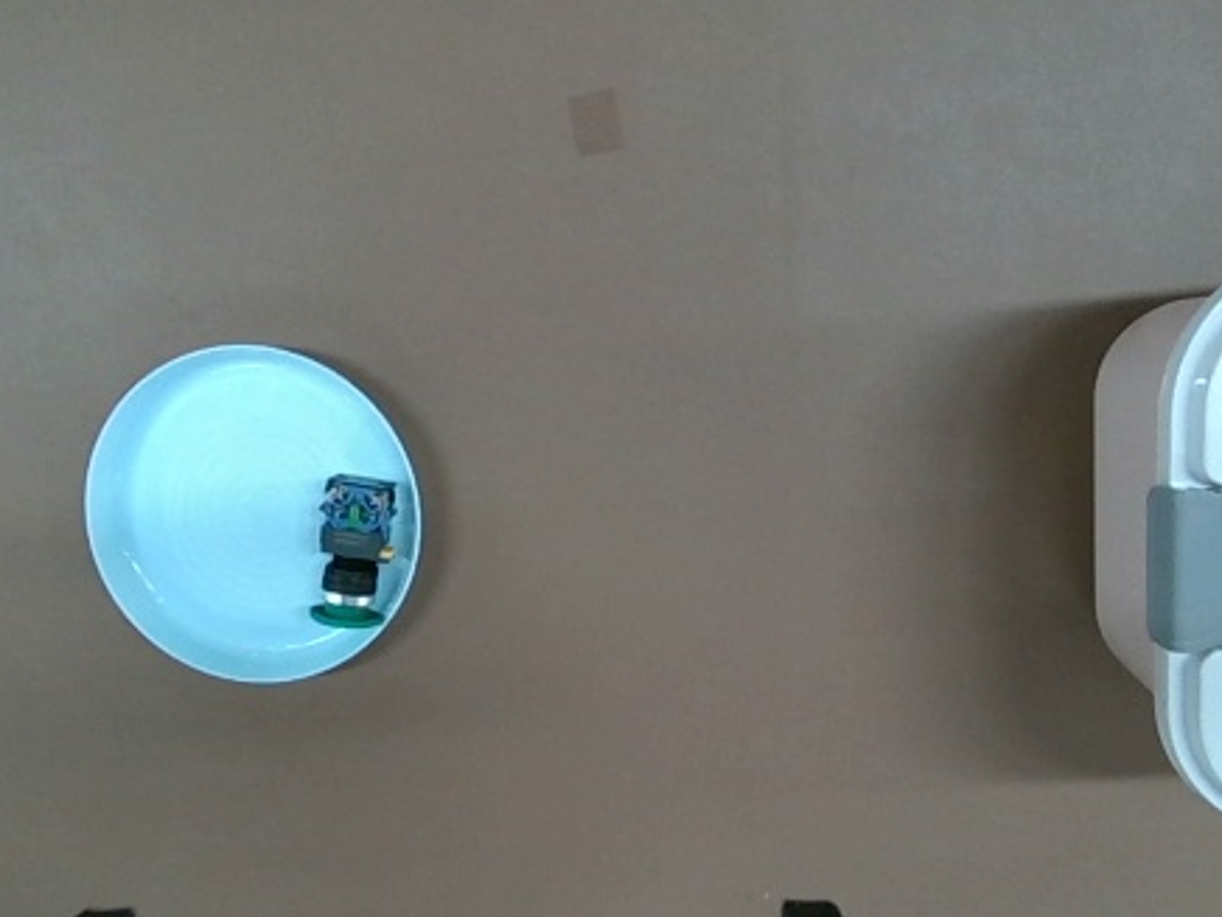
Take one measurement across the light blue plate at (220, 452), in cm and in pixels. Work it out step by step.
True size ~ 18.4 cm
Edge pixels: (253, 346), (253, 680)
Size in the image = 680 - 346 = 334 px
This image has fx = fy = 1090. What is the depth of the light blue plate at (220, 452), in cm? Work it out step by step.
Depth = focal length * true size / size in the image = 1090 * 18.4 / 334 = 60.0 cm
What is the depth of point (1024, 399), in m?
0.559
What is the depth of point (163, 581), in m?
0.613
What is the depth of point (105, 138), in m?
0.574
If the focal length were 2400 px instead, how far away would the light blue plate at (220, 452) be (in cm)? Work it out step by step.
Depth = focal length * true size / size in the image = 2400 * 18.4 / 334 = 132.2 cm
